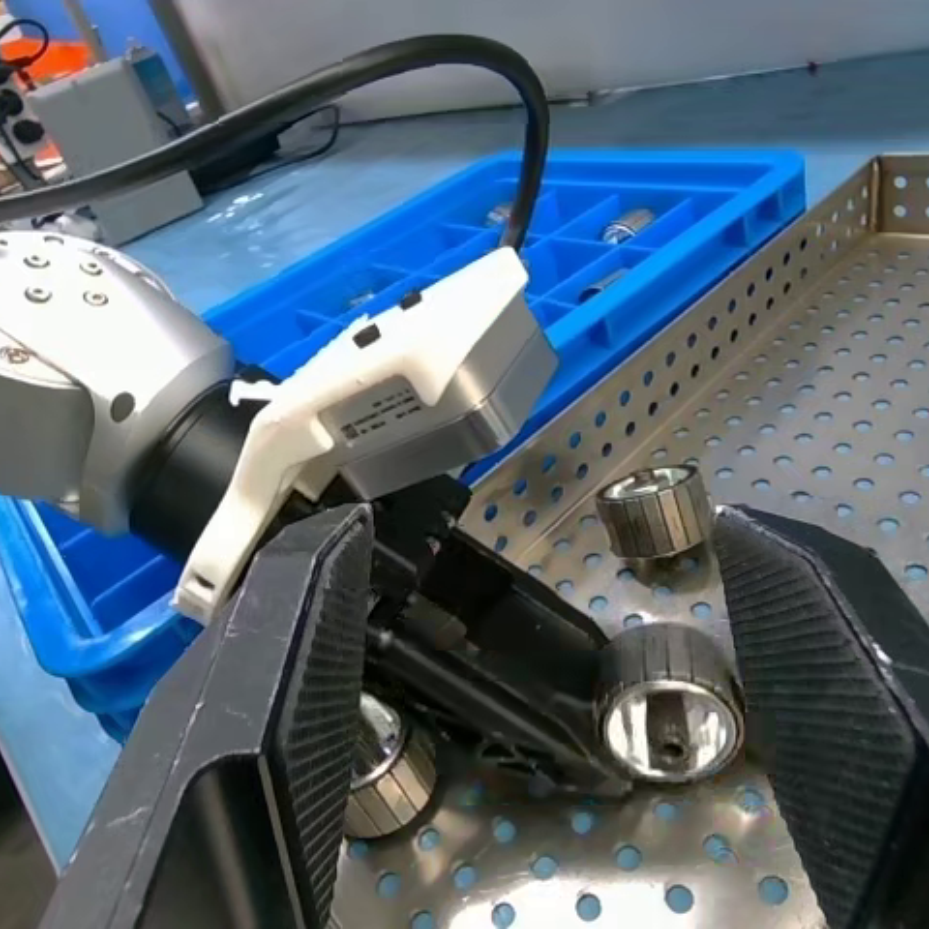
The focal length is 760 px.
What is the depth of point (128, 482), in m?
0.176
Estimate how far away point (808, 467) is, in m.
0.271
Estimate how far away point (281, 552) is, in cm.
8.5
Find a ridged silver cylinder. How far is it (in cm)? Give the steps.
Position in the image: (657, 511)
Edges: (607, 529), (706, 496)
Span in pixels = sqrt((706 - 607)**2 + (529 - 496)**2) = 104 px
Real span ~ 3.3 cm
Depth = focal length * real span / span in pixels = 760 * 3.3 / 104 = 24.1 cm
